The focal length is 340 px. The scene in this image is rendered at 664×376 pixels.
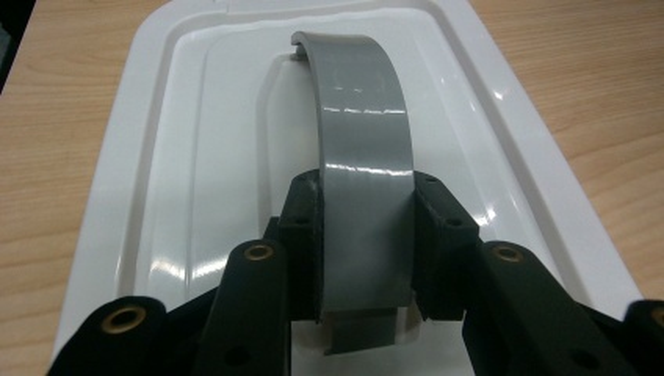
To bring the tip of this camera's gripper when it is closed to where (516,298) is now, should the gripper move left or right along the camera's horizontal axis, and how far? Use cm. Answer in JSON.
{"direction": "right", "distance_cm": 2.2}

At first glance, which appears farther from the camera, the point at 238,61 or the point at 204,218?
the point at 238,61

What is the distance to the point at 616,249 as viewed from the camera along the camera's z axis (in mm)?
120

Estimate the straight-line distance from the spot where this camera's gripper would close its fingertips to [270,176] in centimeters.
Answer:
4.4

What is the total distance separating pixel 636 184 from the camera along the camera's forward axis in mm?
133

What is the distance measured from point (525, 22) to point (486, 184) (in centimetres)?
10.6

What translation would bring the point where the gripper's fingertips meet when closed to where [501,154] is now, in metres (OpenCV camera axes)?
(0.061, -0.022, 0.028)

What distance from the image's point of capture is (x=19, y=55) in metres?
0.183

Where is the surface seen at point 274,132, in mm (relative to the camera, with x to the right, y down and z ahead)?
(-25, -24, 148)

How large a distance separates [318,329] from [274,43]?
146 mm

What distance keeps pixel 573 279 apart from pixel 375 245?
3.17 inches

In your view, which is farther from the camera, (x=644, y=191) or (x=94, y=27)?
(x=94, y=27)

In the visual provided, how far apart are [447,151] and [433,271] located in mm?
81

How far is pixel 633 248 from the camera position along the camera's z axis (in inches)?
4.79

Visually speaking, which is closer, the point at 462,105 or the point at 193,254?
the point at 193,254

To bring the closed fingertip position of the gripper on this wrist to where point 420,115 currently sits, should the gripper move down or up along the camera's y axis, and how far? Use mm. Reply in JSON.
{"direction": "up", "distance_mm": 40}

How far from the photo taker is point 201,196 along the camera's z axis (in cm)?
13.7

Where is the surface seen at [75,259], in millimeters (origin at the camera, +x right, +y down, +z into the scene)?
(-96, 26, 126)

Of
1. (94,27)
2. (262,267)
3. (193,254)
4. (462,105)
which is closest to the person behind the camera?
(262,267)

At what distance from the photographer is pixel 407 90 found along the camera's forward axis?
16.0 cm

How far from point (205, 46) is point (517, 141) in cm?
15.9

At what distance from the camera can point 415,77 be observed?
0.537 feet

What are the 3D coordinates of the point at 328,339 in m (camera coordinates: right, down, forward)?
(-0.001, 0.040, 0.090)

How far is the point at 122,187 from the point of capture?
5.34 inches

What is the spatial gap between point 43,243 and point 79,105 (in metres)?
0.071

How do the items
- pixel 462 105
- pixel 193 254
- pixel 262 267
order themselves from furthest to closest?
pixel 462 105 > pixel 193 254 > pixel 262 267

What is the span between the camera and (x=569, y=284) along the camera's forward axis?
11.6 centimetres
